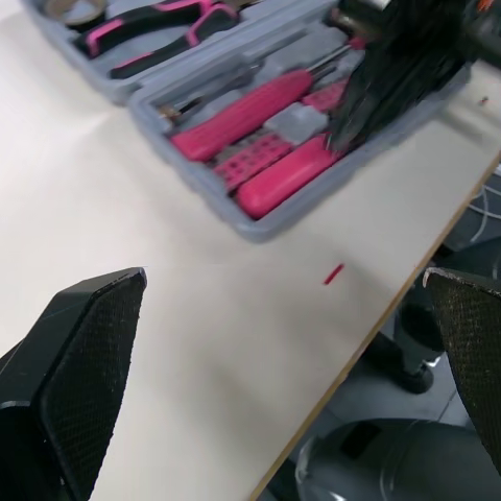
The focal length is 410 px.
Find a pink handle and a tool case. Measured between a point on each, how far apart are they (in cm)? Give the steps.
Pink handle: at (200, 143), depth ≈ 22.8 cm
Tool case: at (282, 37), depth ≈ 28.3 cm
Gap across the image ≈ 10.1 cm
Depth gap = 28.3 − 22.8 = 5.5 cm
Distance = √(gap across the image² + depth gap²) = √(10.1² + 5.5²) = 11.5 cm
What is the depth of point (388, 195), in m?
0.250
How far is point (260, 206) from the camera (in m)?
0.220
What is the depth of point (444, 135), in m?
0.278
